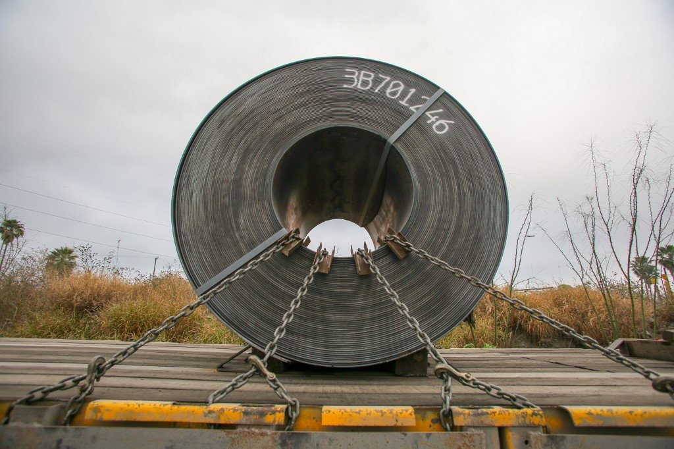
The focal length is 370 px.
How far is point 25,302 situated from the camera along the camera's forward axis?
23.9ft

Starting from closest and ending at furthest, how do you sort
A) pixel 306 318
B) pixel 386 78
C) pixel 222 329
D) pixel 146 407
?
pixel 146 407 → pixel 306 318 → pixel 386 78 → pixel 222 329

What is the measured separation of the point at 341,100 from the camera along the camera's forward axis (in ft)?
7.27

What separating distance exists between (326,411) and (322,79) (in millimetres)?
1818

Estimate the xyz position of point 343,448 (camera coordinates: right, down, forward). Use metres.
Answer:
(0.02, 0.66, 1.09)

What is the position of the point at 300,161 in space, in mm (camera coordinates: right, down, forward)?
(-228, -393, 2312)

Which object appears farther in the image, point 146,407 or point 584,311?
point 584,311

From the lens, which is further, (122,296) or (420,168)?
(122,296)

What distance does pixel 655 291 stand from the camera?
197 inches

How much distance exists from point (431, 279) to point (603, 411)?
35.6 inches

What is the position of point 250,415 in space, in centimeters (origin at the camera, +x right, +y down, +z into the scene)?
(-27, 59, 114)

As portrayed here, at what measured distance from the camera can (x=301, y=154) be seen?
225 centimetres

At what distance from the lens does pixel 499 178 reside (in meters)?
2.15

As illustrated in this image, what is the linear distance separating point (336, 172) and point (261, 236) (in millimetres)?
834

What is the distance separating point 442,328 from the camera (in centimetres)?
191

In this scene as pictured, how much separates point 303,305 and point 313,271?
0.80 ft

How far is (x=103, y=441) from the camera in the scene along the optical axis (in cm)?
108

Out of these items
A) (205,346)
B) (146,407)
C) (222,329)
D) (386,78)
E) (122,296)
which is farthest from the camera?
(122,296)

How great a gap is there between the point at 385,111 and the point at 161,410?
1.84 metres

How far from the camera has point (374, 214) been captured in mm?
3016

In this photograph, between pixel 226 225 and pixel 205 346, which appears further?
pixel 205 346

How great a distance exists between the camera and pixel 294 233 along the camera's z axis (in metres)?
1.90

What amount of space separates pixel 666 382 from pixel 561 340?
21.5 feet
